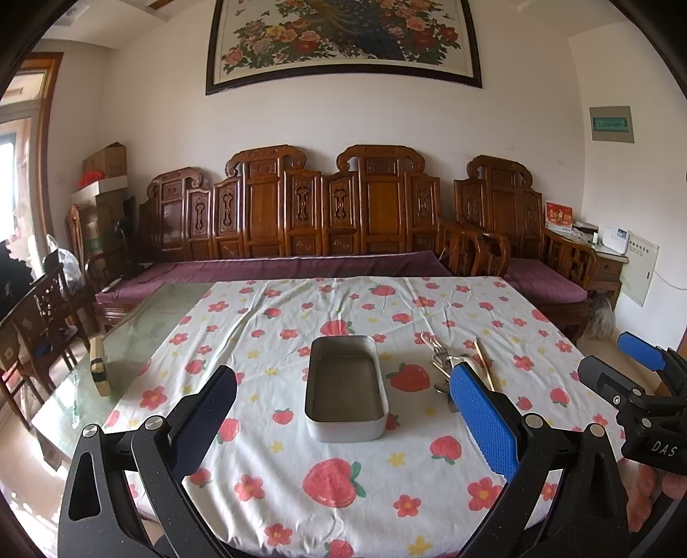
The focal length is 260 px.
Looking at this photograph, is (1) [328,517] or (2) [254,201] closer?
(1) [328,517]

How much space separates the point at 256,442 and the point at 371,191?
1.389 meters

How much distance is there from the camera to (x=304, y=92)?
1258mm

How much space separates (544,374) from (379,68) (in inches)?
67.38

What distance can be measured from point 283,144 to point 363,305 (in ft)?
3.999

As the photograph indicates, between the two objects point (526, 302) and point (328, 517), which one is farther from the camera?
point (526, 302)

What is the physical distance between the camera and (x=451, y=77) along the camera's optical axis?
114.1 cm

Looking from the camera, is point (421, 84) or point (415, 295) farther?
point (421, 84)

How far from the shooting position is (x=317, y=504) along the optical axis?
0.255 meters

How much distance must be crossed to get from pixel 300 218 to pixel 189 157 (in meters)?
0.935

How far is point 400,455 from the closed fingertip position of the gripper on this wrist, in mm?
291

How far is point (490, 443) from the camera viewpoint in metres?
0.069

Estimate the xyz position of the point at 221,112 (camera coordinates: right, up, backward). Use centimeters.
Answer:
(-78.9, 116.8, -129.1)

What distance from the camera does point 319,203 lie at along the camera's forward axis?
1.460 m

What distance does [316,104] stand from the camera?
1.291 m

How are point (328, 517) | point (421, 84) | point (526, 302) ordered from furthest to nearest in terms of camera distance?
point (421, 84) → point (526, 302) → point (328, 517)

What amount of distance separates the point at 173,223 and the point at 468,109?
2.101 meters

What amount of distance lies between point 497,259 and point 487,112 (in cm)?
107.7

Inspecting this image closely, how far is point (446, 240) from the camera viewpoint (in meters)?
1.326

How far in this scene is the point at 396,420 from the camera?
38.3cm

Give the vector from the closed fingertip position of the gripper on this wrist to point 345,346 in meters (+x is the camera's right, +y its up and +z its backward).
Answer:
(0.006, -0.073, -0.389)

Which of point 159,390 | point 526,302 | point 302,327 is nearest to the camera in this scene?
point 159,390

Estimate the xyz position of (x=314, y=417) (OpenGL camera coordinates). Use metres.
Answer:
(-0.047, -0.203, -0.394)

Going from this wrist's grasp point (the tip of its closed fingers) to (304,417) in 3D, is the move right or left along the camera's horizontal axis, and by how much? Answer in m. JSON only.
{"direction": "left", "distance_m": 0.062}

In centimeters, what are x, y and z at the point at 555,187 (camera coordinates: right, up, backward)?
(154.0, 76.0, -133.8)

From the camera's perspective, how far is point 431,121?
1301 millimetres

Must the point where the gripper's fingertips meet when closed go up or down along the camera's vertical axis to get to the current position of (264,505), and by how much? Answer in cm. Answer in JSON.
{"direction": "down", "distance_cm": 24.2}
